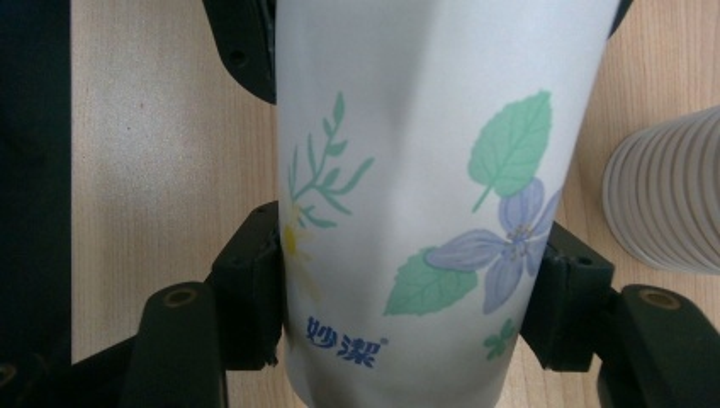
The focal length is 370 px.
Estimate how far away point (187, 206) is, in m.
0.159
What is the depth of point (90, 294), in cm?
15.2
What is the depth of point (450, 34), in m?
0.041
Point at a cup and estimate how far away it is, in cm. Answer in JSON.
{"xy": [433, 89], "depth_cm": 4.3}
